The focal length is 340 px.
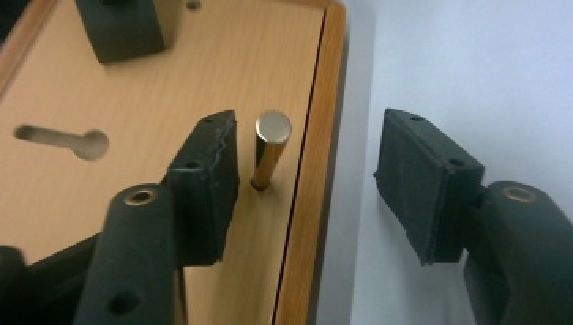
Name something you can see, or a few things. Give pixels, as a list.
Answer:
- brass pin [269,152]

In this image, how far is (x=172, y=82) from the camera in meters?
0.157

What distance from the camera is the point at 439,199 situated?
7.6 cm

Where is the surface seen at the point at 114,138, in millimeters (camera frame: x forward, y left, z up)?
(139, 70, 10)

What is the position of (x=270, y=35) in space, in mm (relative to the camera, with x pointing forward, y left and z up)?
(168, 8, 63)

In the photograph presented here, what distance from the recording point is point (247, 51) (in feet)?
0.540

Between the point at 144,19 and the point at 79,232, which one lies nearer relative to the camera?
the point at 79,232

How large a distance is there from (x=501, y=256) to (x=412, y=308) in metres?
0.048

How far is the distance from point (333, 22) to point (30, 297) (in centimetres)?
15.8

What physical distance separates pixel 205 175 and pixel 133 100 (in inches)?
3.71

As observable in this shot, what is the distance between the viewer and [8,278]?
5.8cm

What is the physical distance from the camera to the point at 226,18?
0.172 metres

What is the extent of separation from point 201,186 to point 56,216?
7.6 centimetres

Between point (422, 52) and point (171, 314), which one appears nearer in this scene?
point (171, 314)

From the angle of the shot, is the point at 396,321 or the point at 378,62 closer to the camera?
the point at 396,321

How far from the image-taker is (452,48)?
13.2 cm

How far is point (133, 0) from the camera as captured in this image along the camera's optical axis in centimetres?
14.8

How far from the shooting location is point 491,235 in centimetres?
6.6
